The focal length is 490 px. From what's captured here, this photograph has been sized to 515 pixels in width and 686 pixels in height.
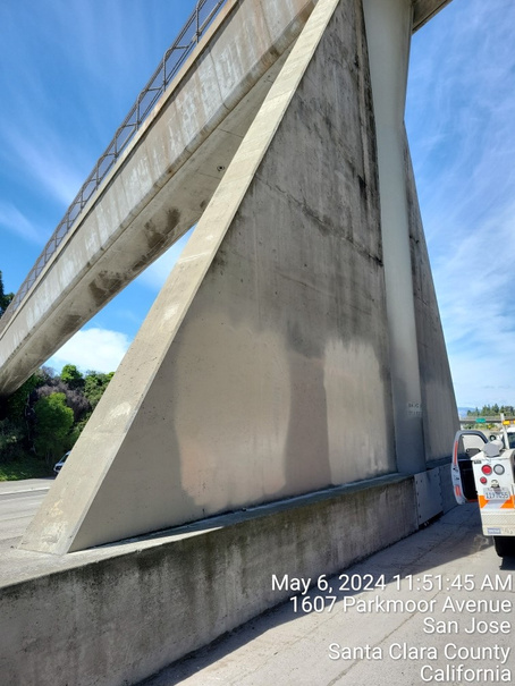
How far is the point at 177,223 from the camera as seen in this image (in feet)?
51.6

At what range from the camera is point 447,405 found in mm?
16156

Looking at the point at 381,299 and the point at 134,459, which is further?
the point at 381,299

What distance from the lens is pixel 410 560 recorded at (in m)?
7.37

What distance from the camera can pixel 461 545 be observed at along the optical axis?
27.2 ft

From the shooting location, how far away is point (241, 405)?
561 centimetres

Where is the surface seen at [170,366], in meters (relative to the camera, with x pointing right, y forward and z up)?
(-0.82, 4.64, -0.23)

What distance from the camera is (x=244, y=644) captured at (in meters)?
4.42

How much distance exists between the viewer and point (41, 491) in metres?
20.1

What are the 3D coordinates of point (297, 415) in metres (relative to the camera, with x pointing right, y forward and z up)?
(0.55, 6.75, -1.00)

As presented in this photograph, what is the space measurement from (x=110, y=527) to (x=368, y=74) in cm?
1142

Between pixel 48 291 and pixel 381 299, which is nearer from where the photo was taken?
pixel 381 299

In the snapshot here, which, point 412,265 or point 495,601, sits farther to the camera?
point 412,265

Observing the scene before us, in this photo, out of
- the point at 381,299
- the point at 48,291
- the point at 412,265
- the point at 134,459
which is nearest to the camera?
the point at 134,459

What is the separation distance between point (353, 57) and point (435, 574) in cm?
1003

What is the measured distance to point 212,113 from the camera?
38.9 ft

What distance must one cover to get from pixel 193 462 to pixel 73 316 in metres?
18.3

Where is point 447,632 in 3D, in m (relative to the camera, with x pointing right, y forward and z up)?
(1.83, 4.73, -2.79)

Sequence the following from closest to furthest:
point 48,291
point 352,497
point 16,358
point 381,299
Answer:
point 352,497 < point 381,299 < point 48,291 < point 16,358

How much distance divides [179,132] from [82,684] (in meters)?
12.4

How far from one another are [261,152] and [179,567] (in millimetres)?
4988

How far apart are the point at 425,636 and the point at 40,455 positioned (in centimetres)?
3938

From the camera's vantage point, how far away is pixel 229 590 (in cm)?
464
